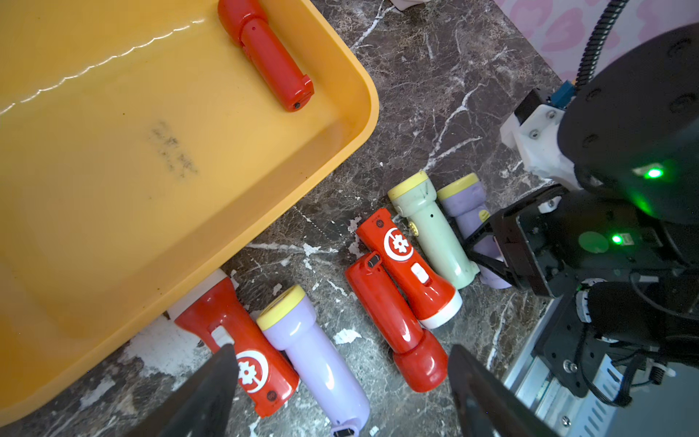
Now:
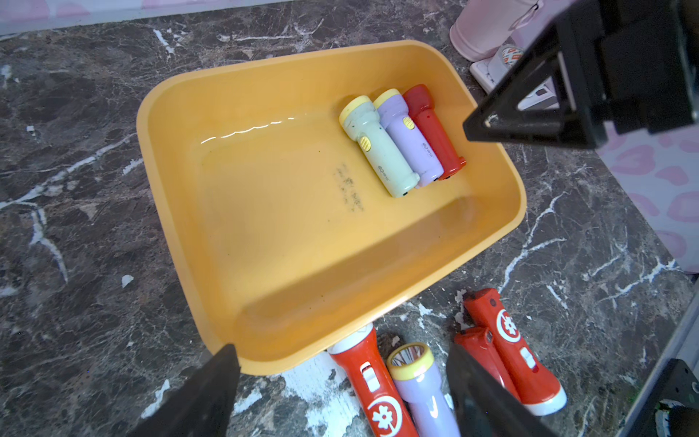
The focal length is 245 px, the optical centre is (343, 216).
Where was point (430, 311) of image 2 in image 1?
[318, 249]
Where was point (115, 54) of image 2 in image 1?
out of view
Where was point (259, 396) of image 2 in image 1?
[111, 383]
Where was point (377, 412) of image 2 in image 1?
[238, 369]
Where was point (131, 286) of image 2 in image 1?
out of view
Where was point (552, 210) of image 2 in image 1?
[464, 108]
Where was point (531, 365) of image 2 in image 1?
[423, 279]
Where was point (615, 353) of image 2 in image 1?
hidden
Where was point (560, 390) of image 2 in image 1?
[454, 296]
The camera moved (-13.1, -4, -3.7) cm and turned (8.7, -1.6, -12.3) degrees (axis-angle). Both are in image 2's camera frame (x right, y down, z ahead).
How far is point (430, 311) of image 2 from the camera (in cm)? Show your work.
Same point in image 1: (318, 249)
Lens distortion: small
Without the rotation = (318, 249) rotated by (-8.7, 1.6, 12.3) degrees = (314, 282)
Shift in x = 314 - 430 = -116 px
Pixels from centre = 314 - 343 = -29 px
Depth = (focal length · move right - pixels from centre · move ahead) / shift = (245 · (-13.1) - (-29) · (-3.7)) / (-116) = (-3209.5 - 107.3) / (-116) = -3316.8 / (-116) = 28.6 cm
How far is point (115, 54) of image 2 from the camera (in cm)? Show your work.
Same point in image 1: out of view, so can't triangulate
Depth by eye ≈ 28.1 cm
